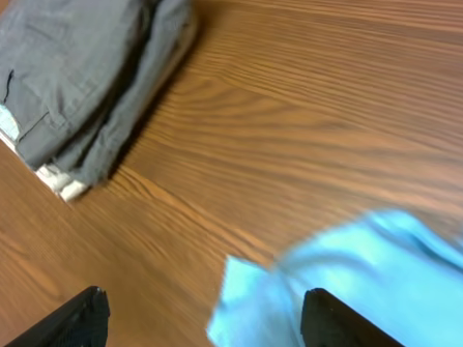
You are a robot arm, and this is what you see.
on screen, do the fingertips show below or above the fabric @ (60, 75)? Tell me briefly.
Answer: The fingertips appear below the fabric @ (60, 75) in the photo.
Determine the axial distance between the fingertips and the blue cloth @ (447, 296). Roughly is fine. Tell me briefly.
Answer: Estimated 9 centimeters.
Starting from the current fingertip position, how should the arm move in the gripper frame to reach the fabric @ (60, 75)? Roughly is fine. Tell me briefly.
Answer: That's 15 centimeters left, 3 centimeters up and 28 centimeters forward.
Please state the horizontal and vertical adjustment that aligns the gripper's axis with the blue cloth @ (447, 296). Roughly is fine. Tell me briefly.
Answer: It's 16 centimeters right and 9 centimeters down.
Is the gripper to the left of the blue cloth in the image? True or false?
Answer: true
